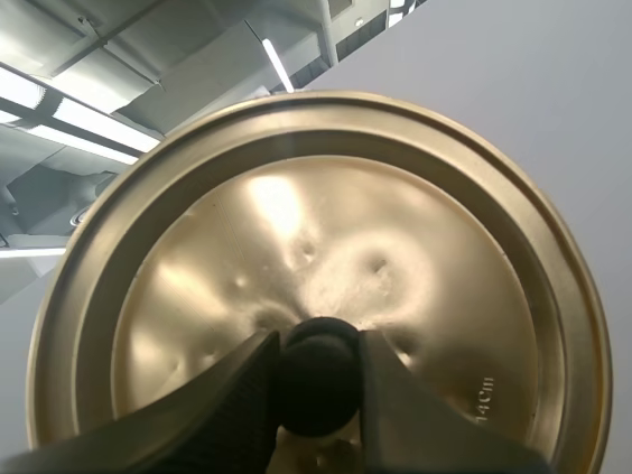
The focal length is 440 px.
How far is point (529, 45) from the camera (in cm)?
31.4
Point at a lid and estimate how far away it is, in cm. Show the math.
Pixel: (360, 208)
Opposite edges: (66, 254), (600, 313)
Apparent size = √((600 − 66)² + (313 − 254)²) = 537 px
Physical size ≈ 16.2 cm
Distance = focal length × physical size ÷ apparent size = 440 × 16.2 ÷ 537 = 13.3 cm
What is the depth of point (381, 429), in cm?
6.6
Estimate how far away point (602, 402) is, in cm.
12.9
